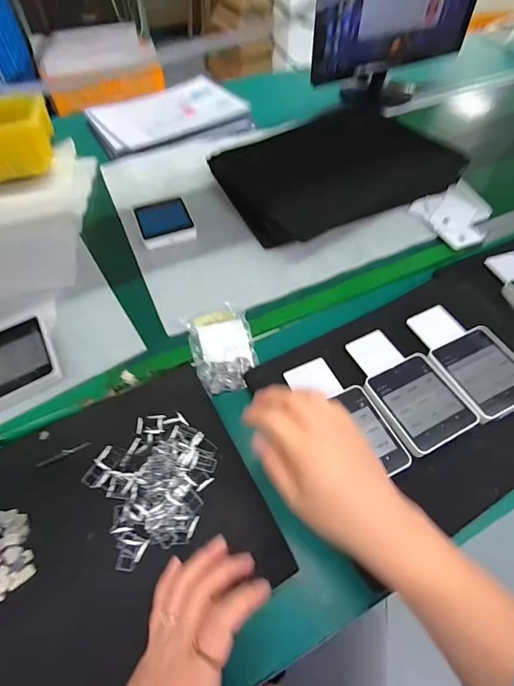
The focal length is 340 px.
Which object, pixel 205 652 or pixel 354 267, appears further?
pixel 354 267

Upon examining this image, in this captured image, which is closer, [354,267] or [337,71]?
[354,267]

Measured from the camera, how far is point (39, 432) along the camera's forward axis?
0.38 metres

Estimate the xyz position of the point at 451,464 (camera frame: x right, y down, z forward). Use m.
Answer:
(0.203, 0.127, 0.358)

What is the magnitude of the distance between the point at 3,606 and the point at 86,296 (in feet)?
1.10

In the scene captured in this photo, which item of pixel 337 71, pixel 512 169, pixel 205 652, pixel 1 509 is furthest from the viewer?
pixel 512 169

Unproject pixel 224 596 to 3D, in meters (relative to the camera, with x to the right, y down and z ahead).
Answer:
(-0.023, 0.180, 0.243)

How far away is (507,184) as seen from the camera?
1.57 m

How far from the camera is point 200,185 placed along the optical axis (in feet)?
2.01

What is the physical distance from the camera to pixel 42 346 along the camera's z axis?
15.99 inches

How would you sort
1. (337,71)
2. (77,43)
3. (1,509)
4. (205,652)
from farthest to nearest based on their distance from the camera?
1. (77,43)
2. (337,71)
3. (1,509)
4. (205,652)

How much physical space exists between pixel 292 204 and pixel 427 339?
26.9 cm

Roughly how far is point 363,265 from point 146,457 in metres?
0.39

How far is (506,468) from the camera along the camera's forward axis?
0.35 meters

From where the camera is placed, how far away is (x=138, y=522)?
12.74 inches

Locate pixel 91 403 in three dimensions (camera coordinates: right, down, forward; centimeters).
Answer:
(-18.9, 6.9, 39.2)

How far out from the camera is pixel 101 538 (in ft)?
1.04

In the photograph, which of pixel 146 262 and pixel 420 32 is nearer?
pixel 146 262

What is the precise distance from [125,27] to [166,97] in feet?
6.37

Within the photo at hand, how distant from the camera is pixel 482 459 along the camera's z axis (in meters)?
0.36

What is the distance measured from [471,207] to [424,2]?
535 millimetres

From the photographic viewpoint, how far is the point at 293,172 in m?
0.49

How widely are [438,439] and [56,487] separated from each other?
1.281ft
